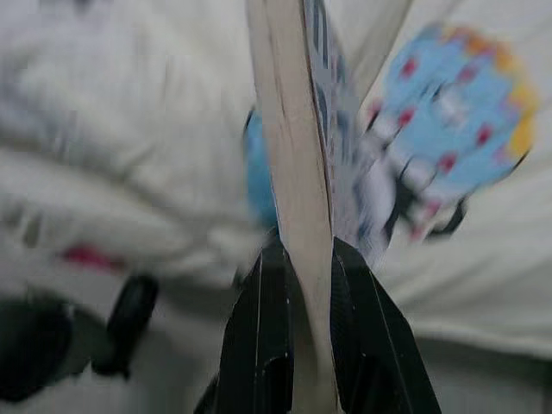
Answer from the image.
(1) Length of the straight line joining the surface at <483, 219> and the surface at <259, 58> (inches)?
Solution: 9.8 in
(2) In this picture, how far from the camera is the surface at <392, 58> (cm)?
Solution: 28.6 cm
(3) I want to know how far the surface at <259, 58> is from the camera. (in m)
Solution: 0.097 m
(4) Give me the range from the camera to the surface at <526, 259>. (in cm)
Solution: 26.4 cm
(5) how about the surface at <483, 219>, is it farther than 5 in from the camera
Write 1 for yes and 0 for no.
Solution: 1
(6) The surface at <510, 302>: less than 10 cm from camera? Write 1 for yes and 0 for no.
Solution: 0
